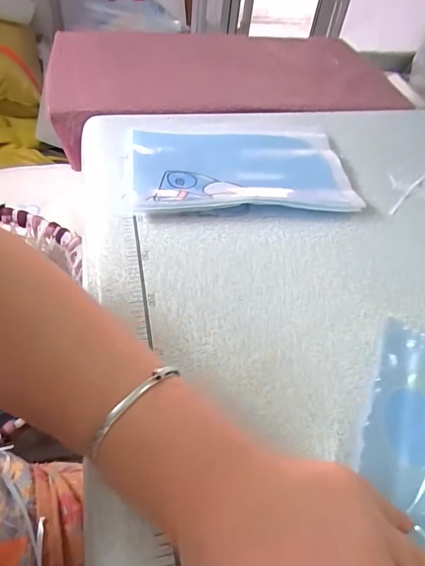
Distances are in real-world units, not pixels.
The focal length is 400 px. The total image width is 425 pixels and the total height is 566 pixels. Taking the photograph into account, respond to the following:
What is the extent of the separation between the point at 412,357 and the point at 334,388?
60mm

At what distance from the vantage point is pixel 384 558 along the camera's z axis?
0.591 ft

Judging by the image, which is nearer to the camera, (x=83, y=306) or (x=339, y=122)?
(x=83, y=306)

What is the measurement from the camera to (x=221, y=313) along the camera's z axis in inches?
12.57

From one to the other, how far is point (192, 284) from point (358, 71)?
0.52 meters

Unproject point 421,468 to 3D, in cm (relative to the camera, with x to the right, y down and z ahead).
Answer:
(13.1, 11.6, 25.2)

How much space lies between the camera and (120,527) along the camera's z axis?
0.723ft

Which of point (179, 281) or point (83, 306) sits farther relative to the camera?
point (179, 281)

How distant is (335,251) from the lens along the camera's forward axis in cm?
37.6

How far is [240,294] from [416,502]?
181mm

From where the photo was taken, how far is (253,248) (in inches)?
14.62

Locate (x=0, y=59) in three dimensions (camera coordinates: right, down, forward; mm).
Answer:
(-711, -748, 1345)

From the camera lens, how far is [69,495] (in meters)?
0.36

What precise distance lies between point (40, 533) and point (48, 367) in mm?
198

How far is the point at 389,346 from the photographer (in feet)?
0.93

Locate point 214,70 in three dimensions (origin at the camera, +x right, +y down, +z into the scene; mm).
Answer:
(4, -408, 770)

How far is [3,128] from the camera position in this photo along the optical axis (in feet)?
4.42

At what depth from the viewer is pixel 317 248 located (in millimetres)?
376

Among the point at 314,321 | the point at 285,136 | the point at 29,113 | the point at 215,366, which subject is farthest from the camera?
the point at 29,113

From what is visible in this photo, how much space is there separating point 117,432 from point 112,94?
30.76 inches

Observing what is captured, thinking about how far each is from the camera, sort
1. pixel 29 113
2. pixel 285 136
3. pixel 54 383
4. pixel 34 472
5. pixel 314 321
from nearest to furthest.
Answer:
pixel 54 383 → pixel 314 321 → pixel 34 472 → pixel 285 136 → pixel 29 113

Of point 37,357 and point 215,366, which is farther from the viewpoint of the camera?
point 215,366

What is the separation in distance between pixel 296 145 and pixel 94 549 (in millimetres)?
420
